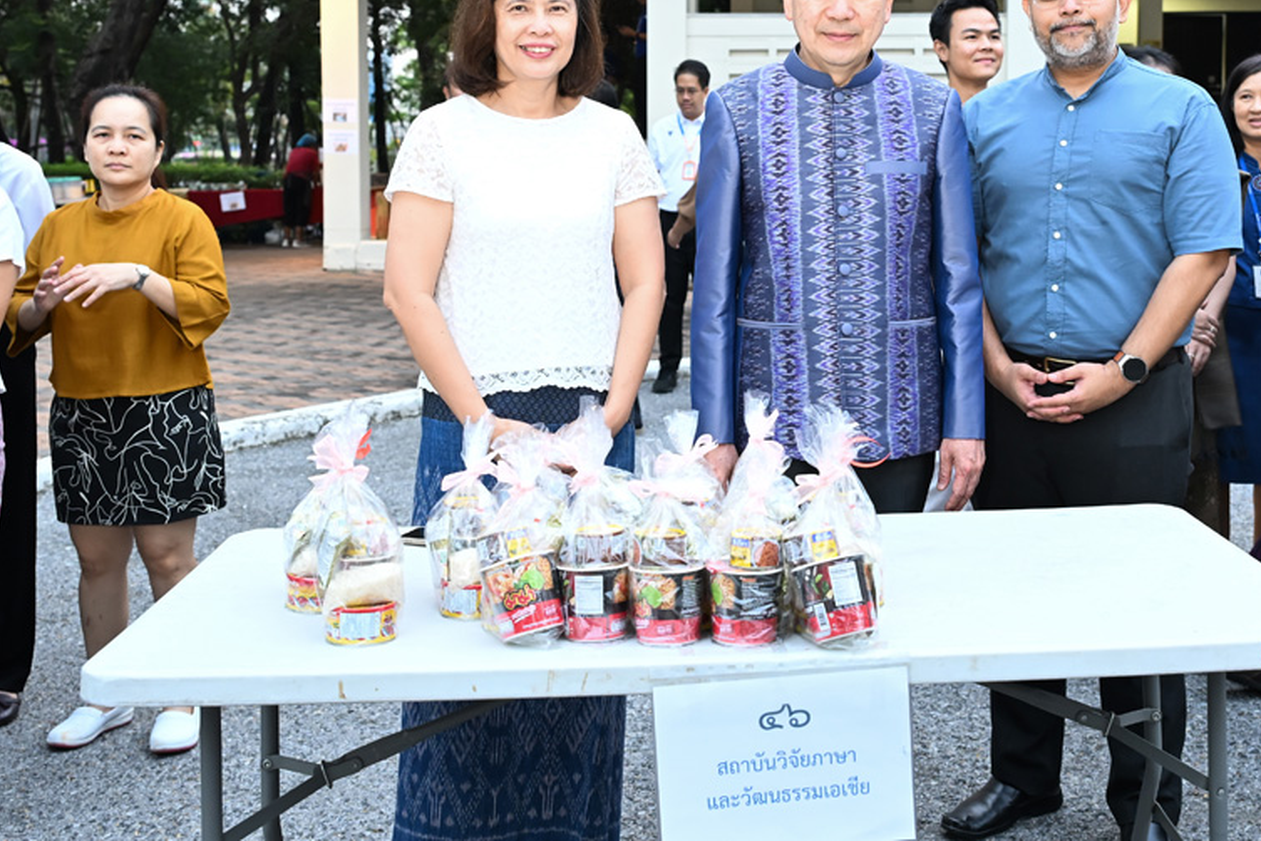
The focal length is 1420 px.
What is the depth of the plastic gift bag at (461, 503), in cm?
222.7
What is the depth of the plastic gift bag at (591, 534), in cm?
212.5
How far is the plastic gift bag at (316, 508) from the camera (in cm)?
221.9
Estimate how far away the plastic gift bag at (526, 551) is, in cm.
209.4
